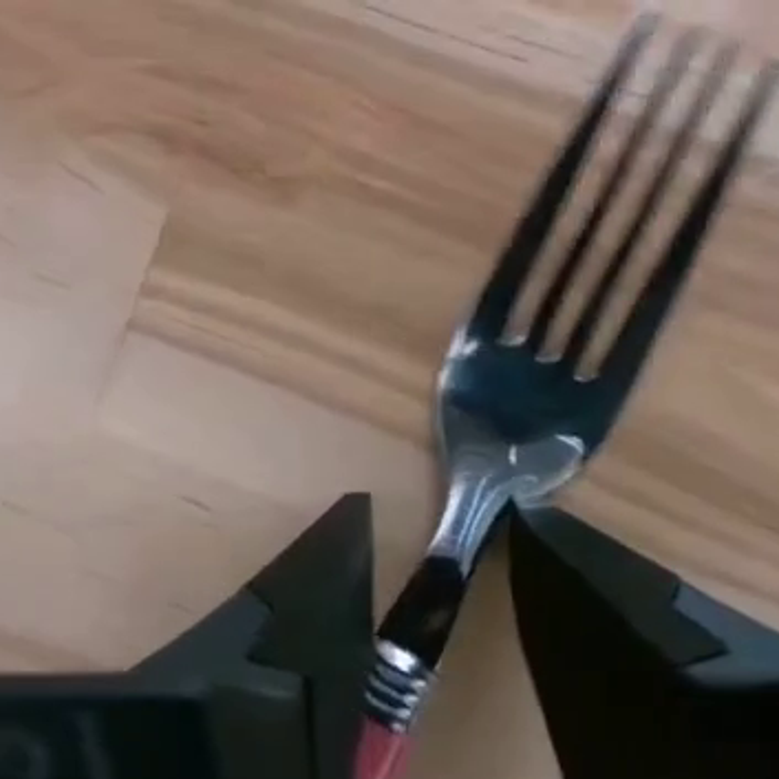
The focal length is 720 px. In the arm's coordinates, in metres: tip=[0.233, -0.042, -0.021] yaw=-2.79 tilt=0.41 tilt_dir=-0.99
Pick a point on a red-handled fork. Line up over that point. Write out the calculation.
Red-handled fork: at (515, 378)
Going straight down, the gripper lands at: (451, 521)
Offset right in the picture ≈ 0.009 m
Offset up in the picture ≈ 0.021 m
Picture right, in the arm's axes = (cos(yaw), sin(yaw)) = (cos(-2.79), sin(-2.79)) = (-0.939, -0.344)
Picture up, in the arm's axes = (-sin(yaw), cos(yaw)) = (0.344, -0.939)
Move = offset right × picture right + offset up × picture up = 0.009 × (-0.939, -0.344) + 0.021 × (0.344, -0.939) = (-0.001, -0.023) m
Goal = tip + move = (0.233, -0.042) + (-0.001, -0.023) = (0.232, -0.065) m
Distance to move = √((-0.001)² + (-0.023)²) = 0.023 m
Lined up to begin with (within 0.02 m)? 0.023 ≥ 0.02, so no
